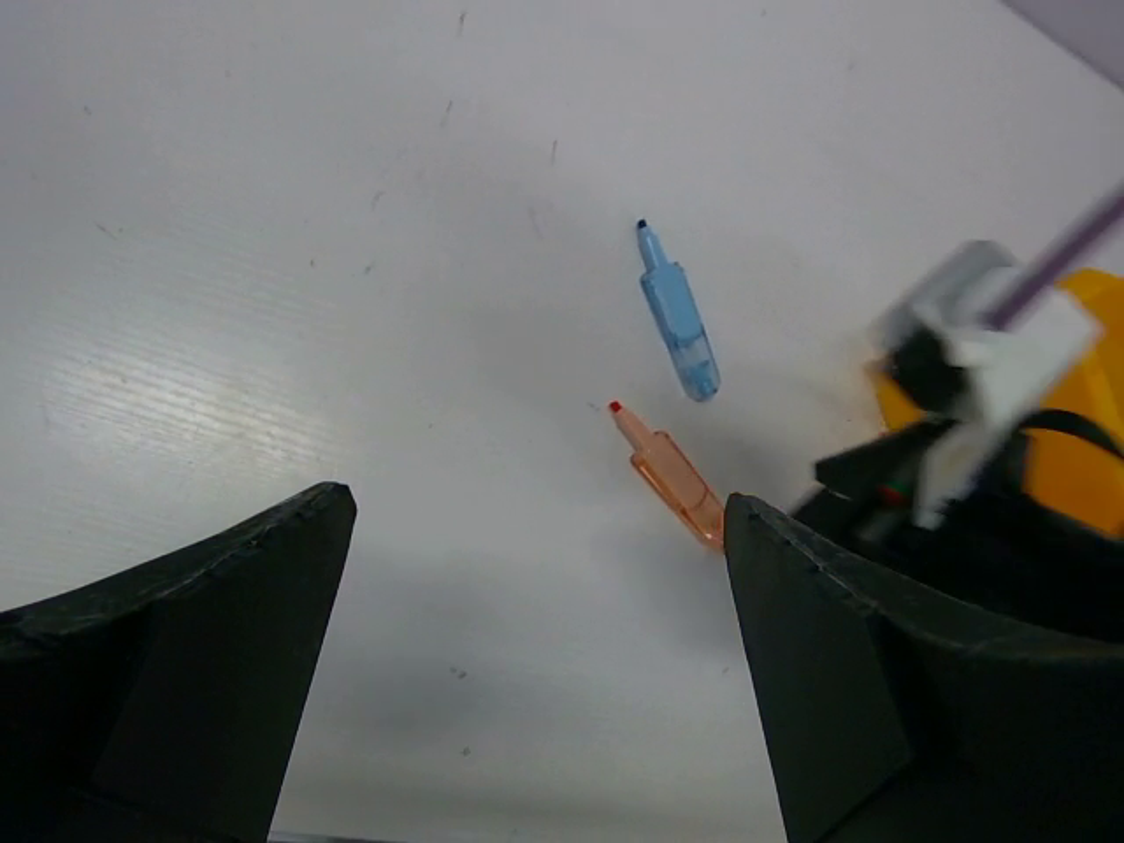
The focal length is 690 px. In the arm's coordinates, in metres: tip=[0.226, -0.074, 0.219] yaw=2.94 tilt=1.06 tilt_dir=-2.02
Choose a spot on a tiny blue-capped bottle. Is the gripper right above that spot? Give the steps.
Tiny blue-capped bottle: at (664, 285)
Where the gripper would land: (379, 511)
Offset right in the picture ≈ 0.157 m
Offset up in the picture ≈ 0.135 m
Picture right, in the arm's axes = (cos(yaw), sin(yaw)) = (cos(2.94), sin(2.94)) = (-0.980, 0.200)
Picture up, in the arm's axes = (-sin(yaw), cos(yaw)) = (-0.200, -0.980)
Move = offset right * picture right + offset up * picture up = 0.157 * (-0.980, 0.200) + 0.135 * (-0.200, -0.980) = (-0.181, -0.101) m
New position = tip + move = (0.226, -0.074) + (-0.181, -0.101) = (0.045, -0.175) m
Distance to move = sqrt((-0.181)^2 + (-0.101)^2) = 0.207 m
Lined up (within 0.02 m)? 0.207 >= 0.02, so no
